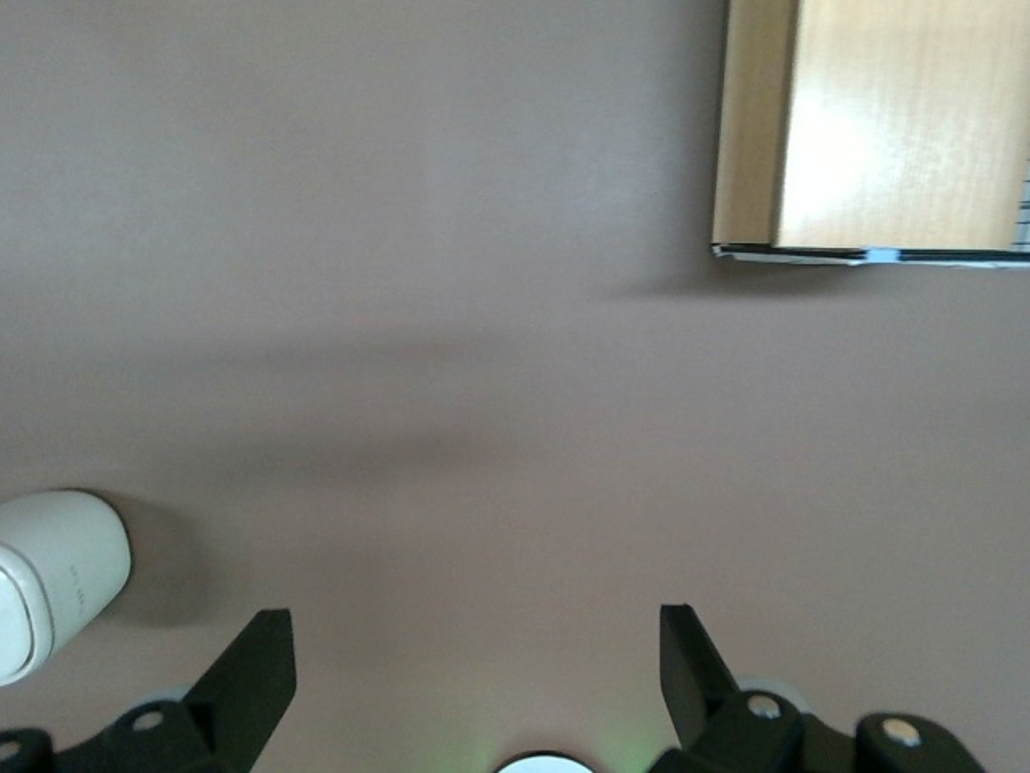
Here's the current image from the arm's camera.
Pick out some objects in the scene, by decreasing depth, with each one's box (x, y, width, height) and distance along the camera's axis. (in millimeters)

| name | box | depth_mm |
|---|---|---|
| white cylindrical bottle | [0, 491, 130, 193] | 539 |
| light wooden box | [713, 0, 317, 254] | 389 |

